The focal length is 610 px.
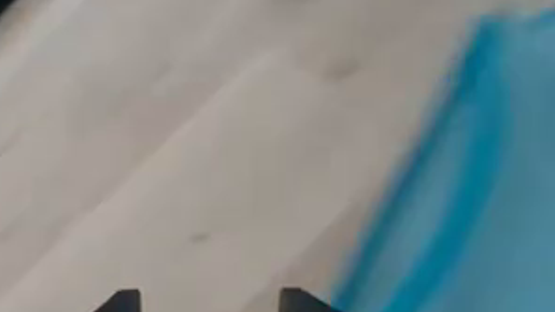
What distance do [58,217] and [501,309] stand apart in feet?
0.659

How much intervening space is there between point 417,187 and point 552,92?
0.052 metres

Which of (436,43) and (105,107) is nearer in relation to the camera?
(436,43)

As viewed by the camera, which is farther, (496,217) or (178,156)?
(178,156)

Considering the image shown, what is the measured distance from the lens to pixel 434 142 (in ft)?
0.756

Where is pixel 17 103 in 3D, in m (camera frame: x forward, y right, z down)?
(0.351, -0.158, -0.033)

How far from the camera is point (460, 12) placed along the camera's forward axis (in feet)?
0.831

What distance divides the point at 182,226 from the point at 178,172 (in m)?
0.028

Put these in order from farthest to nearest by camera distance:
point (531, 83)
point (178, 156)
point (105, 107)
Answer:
point (105, 107) → point (178, 156) → point (531, 83)

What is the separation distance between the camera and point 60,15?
37.5cm

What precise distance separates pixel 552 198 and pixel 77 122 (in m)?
0.225

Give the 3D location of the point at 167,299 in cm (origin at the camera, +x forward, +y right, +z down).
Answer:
(24.2, -4.5, 5.9)

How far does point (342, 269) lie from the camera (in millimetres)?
219

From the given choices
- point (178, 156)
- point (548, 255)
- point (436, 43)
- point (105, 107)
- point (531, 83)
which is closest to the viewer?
point (548, 255)

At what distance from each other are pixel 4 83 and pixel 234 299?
232 mm

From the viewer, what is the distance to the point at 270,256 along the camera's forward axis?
0.765ft

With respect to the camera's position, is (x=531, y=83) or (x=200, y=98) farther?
(x=200, y=98)

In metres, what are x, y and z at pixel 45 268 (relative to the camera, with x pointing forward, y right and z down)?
(0.277, -0.112, 0.054)

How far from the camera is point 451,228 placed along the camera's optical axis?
0.212 metres

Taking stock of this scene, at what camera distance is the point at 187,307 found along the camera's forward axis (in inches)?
9.30

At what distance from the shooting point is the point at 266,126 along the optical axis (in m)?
0.265

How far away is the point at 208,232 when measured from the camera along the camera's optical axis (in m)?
0.250
